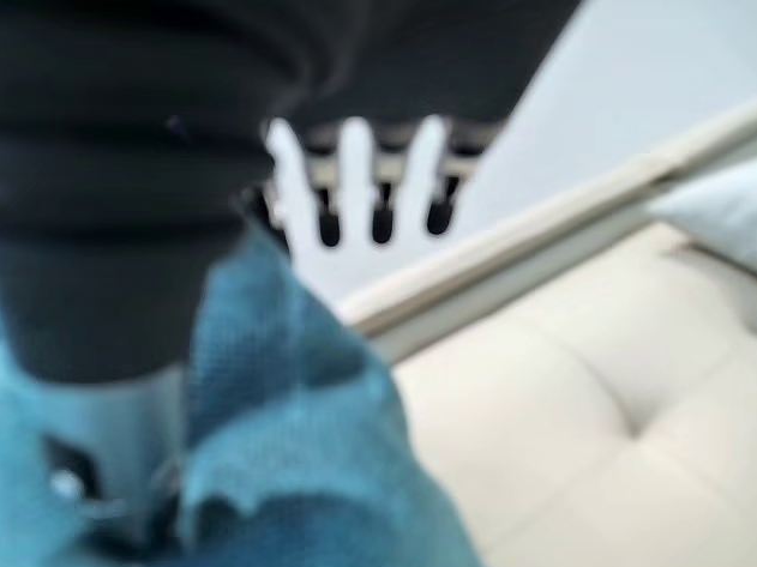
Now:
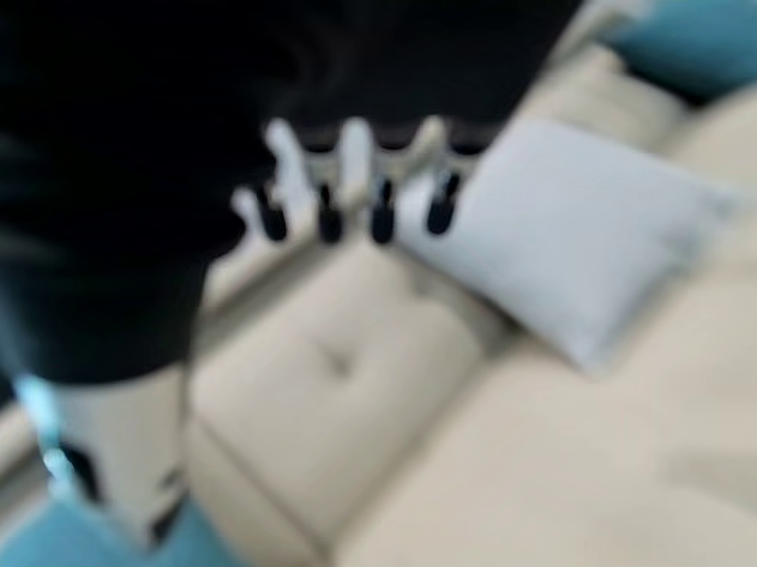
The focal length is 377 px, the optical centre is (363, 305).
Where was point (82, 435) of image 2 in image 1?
on the gripper
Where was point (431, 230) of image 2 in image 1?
on the gripper
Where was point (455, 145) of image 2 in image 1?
on the gripper
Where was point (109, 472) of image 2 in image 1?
on the gripper
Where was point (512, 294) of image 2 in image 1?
out of view
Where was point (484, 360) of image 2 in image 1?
out of view
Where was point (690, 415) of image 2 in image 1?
out of view
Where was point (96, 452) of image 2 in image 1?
on the gripper
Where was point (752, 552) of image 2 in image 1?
out of view
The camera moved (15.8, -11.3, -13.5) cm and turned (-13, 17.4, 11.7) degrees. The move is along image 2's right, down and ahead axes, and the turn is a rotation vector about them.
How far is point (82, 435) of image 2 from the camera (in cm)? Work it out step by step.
Same point in image 1: it moves with the camera, so can't triangulate
Depth ≈ 7.0 cm
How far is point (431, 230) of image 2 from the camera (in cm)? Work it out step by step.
Same point in image 1: it moves with the camera, so can't triangulate
Depth ≈ 16.0 cm
